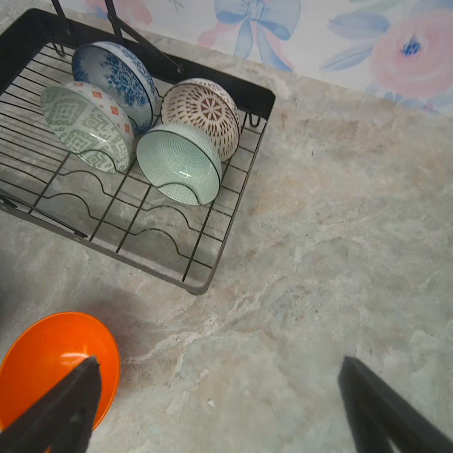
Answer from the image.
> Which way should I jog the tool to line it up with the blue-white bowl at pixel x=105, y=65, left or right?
left
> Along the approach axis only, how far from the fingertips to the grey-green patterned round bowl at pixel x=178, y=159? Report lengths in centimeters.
28.0 cm
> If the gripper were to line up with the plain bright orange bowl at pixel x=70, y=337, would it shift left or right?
left
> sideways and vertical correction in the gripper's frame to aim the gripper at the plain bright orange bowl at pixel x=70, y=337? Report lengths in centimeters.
left by 16.1 cm, down by 13.8 cm
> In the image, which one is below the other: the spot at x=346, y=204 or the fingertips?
the fingertips
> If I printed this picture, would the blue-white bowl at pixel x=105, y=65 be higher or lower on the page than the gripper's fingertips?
higher
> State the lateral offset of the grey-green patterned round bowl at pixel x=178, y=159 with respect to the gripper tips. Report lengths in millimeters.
left by 53 mm
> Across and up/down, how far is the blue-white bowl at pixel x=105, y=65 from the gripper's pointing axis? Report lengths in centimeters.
left by 15.9 cm, up by 11.7 cm
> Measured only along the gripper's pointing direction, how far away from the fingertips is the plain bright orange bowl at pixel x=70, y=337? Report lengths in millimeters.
137 mm
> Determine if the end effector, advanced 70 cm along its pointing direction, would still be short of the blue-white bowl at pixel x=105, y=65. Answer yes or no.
no
